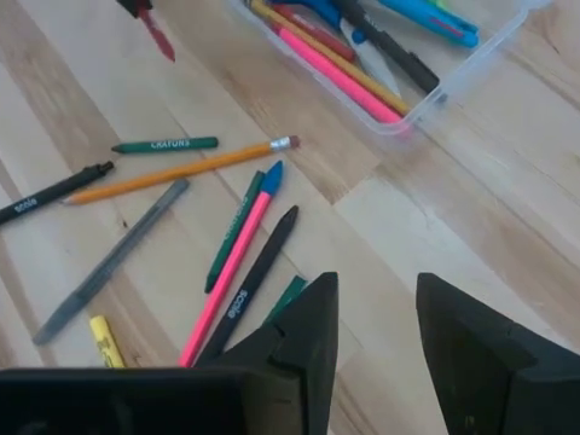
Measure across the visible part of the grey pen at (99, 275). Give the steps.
Real size ~ 15.4 cm
Edges: (37, 343), (187, 181)
Size in the image = sqrt((187 - 37)**2 + (343 - 181)**2) = 221 px
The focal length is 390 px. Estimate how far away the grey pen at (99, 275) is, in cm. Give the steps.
Distance from the camera = focal length * real size / size in the image = 390 * 15.4 / 221 = 27.2 cm
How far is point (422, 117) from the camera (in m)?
0.265
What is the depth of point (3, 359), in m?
0.275
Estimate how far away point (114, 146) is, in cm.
30.6
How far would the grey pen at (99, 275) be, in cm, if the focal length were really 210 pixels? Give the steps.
Distance from the camera = focal length * real size / size in the image = 210 * 15.4 / 221 = 14.6 cm
